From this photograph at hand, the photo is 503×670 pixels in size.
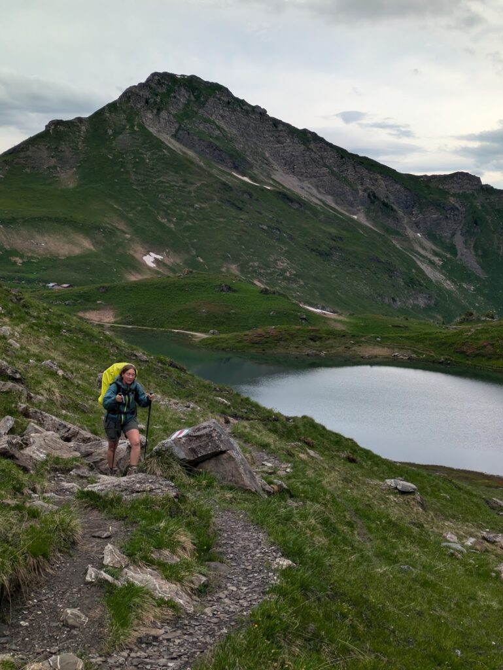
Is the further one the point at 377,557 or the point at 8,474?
the point at 377,557

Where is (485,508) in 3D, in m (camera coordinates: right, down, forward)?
(15.99, 11.86, 35.56)

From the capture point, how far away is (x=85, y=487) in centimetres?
1361

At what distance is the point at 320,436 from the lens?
123 ft

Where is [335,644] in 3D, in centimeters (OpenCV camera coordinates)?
(157, 581, 977)

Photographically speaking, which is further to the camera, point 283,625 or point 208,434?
point 208,434

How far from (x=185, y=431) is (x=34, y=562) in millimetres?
8581

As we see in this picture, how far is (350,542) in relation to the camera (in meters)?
17.4

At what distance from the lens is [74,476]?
14.9 meters

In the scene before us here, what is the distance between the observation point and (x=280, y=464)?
1005 inches

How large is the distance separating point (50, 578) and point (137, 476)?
5.31 m

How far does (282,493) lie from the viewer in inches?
773

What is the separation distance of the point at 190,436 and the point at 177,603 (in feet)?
26.1

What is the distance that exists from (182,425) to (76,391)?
566 cm

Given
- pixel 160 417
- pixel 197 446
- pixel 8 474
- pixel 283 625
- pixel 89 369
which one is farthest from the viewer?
pixel 89 369

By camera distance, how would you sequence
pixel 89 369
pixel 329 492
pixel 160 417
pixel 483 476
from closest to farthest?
1. pixel 329 492
2. pixel 160 417
3. pixel 89 369
4. pixel 483 476

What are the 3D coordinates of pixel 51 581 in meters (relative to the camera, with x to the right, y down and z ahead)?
(-3.56, 4.39, 9.27)

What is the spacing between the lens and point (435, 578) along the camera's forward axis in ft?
56.5

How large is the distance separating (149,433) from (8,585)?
48.8ft

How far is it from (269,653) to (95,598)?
311cm

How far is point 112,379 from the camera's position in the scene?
1605cm

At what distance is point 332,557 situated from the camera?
1403 centimetres
